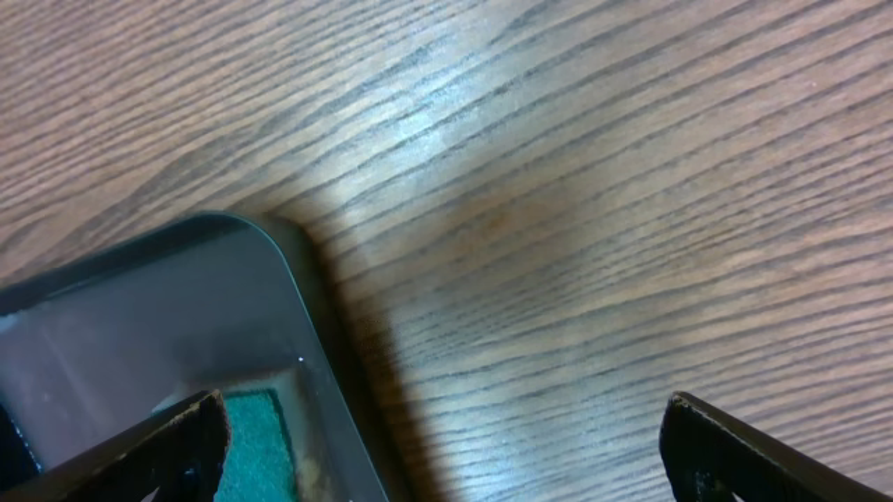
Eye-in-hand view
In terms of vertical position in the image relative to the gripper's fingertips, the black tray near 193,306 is further up.
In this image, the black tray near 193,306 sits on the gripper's left.
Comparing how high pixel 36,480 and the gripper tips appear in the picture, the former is lower.
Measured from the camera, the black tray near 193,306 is 198 millimeters away.
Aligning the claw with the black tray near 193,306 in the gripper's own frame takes 110 millimeters left and 34 millimeters down.
